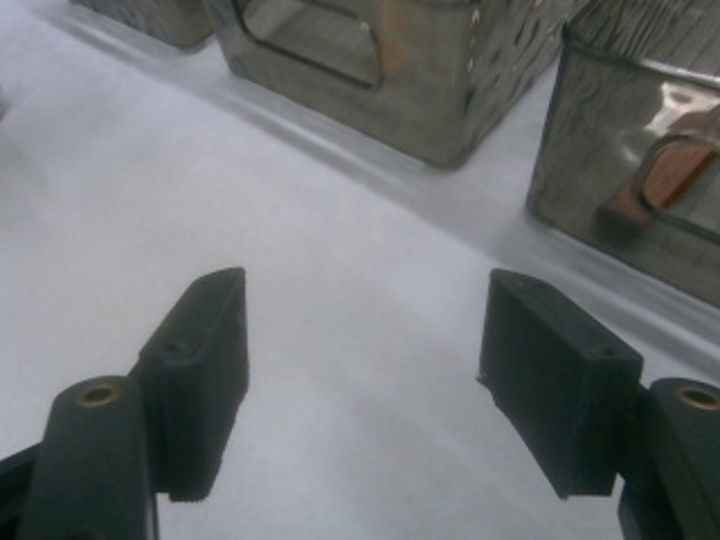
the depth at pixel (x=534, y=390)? 8.5 centimetres
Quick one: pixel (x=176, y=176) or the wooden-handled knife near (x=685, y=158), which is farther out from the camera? pixel (x=176, y=176)
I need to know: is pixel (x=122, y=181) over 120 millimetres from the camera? yes
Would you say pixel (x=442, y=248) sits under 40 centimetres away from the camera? yes
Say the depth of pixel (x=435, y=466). 15.6 centimetres
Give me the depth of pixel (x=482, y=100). 19.6 centimetres
